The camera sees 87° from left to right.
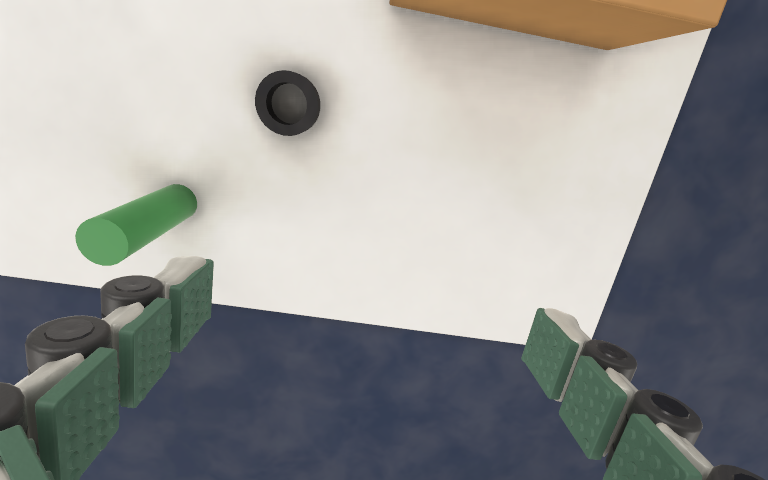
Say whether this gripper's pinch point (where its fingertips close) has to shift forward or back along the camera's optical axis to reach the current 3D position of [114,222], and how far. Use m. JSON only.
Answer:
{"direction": "forward", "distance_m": 0.058}

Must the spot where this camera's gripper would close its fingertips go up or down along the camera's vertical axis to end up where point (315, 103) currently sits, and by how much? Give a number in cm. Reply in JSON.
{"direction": "up", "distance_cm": 11.4}

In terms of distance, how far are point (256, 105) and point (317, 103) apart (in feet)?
0.128

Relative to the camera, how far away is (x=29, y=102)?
0.878ft

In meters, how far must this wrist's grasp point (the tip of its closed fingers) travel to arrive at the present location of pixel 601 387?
0.074

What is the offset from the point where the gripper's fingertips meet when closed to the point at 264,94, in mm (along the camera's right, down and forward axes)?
(-73, -118, 110)

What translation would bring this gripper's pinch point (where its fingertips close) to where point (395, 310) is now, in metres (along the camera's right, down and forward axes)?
(0.012, 0.031, 0.181)

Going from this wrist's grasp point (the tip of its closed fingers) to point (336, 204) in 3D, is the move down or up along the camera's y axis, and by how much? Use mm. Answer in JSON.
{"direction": "up", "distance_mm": 52}

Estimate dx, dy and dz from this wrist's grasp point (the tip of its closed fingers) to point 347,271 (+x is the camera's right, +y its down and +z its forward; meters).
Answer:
(-0.026, -0.001, 0.168)

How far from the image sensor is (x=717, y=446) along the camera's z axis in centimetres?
39.4

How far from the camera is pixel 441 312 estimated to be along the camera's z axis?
0.331 meters

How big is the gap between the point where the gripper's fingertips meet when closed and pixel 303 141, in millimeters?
174

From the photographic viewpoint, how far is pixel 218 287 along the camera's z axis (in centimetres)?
31.6

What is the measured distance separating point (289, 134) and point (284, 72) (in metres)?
0.038

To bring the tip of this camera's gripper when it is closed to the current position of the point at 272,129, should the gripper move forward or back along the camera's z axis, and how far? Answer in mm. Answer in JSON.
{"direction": "forward", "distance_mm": 117}

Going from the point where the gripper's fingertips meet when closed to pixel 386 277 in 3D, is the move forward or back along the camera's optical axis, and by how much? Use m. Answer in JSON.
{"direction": "forward", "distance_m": 0.171}

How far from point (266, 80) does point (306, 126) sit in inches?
1.43

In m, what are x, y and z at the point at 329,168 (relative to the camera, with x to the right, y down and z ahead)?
(-0.039, -0.051, 0.290)

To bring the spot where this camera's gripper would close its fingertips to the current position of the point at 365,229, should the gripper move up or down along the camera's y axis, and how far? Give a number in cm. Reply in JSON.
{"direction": "up", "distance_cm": 3.4}

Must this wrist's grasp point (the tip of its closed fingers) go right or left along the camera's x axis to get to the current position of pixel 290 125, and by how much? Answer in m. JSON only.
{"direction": "left", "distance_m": 0.058}
